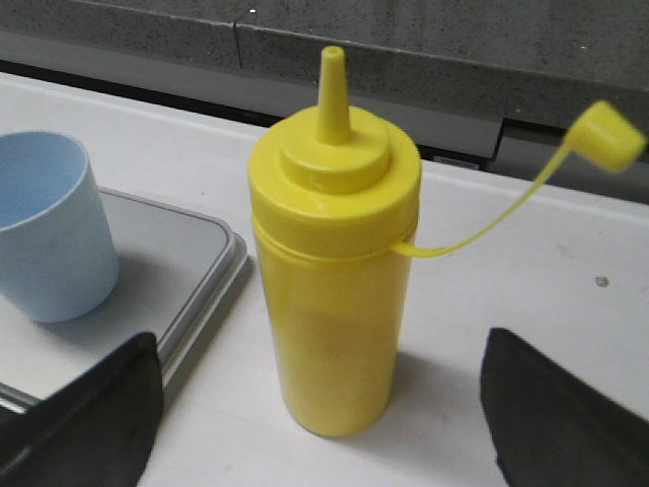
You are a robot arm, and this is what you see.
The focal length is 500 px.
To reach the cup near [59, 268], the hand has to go left.
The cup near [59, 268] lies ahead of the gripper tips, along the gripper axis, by 12.1 cm.
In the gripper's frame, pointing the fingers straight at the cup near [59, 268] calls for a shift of 12.9 cm to the left and 3.0 cm down.
